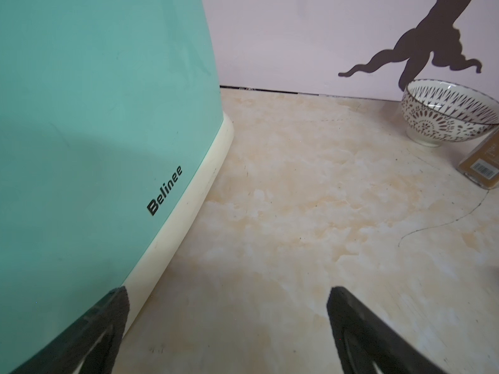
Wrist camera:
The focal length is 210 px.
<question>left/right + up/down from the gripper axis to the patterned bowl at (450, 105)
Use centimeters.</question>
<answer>right by 34.4 cm and up by 3.8 cm</answer>
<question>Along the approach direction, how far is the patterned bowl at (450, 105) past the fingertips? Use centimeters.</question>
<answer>27.3 cm</answer>
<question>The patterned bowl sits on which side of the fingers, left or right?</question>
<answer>right</answer>
